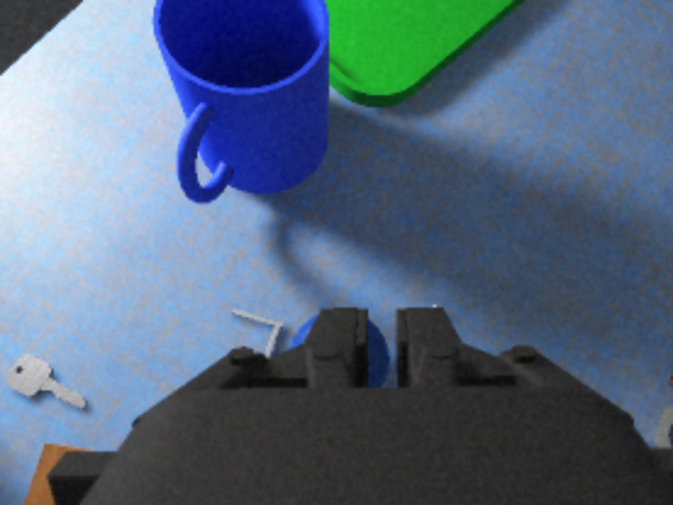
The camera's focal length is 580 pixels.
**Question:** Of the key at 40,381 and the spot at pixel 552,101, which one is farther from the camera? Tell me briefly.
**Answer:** The spot at pixel 552,101 is farther.

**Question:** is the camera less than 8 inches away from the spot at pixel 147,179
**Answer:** Nope.

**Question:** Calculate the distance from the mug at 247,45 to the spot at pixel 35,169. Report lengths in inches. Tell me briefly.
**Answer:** It's about 6.2 inches.

